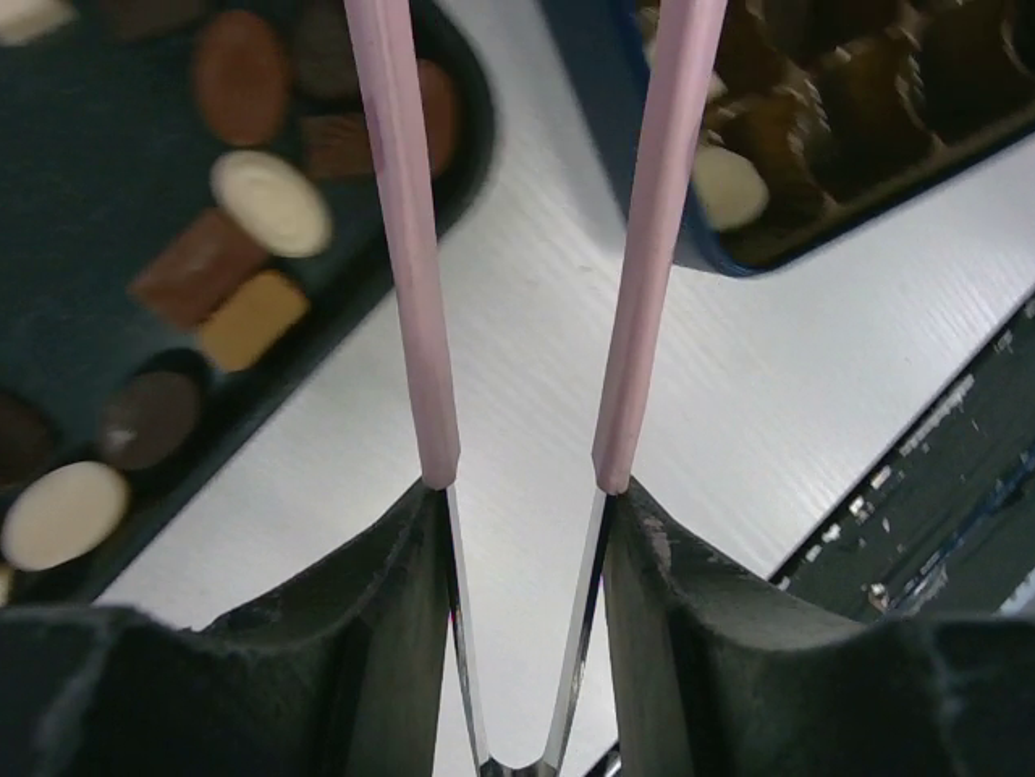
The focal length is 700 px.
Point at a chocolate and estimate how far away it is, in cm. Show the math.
Pixel: (214, 254)
Edges: (155, 314), (241, 229)
Size in the image = √((241 - 155)² + (314 - 229)²) = 121 px
Real size ≈ 3.7 cm
Depth = focal length × real size / size in the image = 700 × 3.7 / 121 = 21.4 cm
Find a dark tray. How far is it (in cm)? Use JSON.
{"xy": [33, 152], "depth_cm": 20.6}
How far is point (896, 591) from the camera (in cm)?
33.3
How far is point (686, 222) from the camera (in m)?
0.21
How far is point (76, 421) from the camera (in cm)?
22.7
